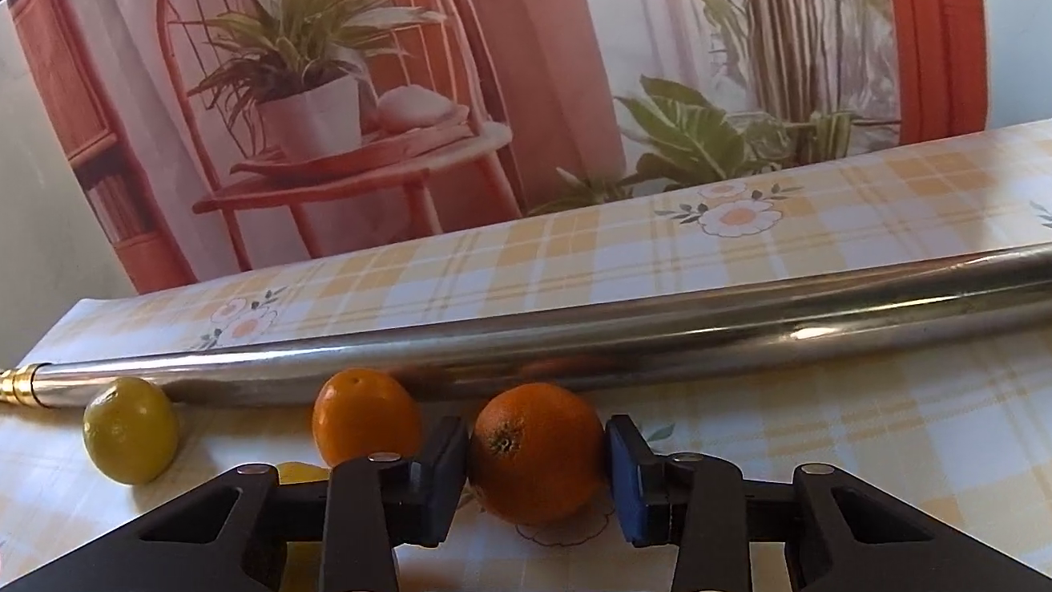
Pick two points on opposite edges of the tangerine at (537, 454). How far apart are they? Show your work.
Actual size ≈ 3.3 cm
Endpoints: (537, 382), (537, 527)
Size in the image = 527 - 382 = 145 px
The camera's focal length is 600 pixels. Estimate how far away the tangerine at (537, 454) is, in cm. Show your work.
Depth = focal length × actual size / size in the image = 600 × 3.3 / 145 = 13.7 cm
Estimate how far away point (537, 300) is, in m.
0.27
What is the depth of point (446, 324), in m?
0.21
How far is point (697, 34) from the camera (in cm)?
51.6
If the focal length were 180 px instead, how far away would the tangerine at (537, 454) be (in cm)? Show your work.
Depth = focal length × actual size / size in the image = 180 × 3.3 / 145 = 4.1 cm
